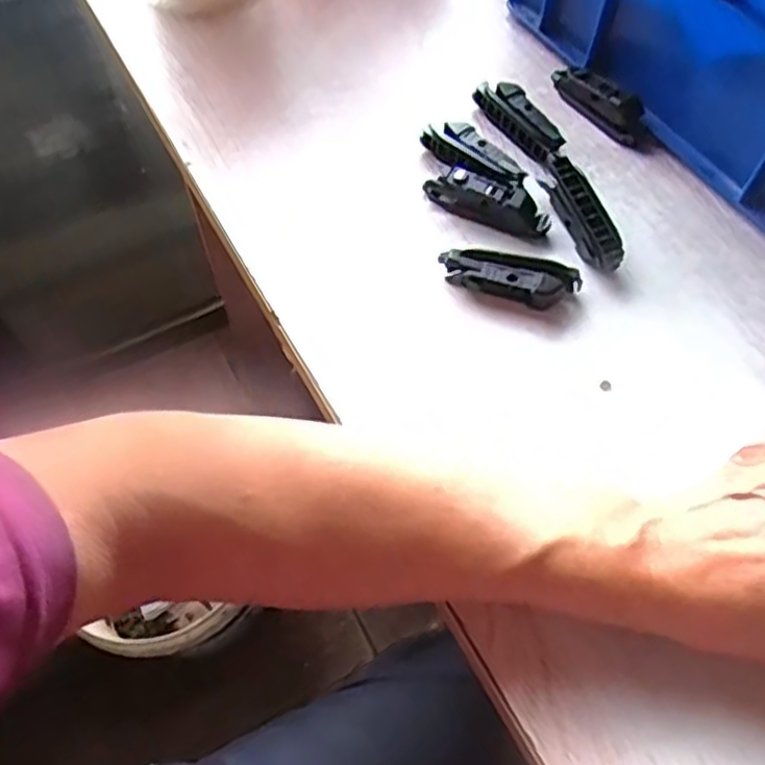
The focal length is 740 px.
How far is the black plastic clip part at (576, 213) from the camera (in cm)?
43.6
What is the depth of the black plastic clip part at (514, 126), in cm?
47.8
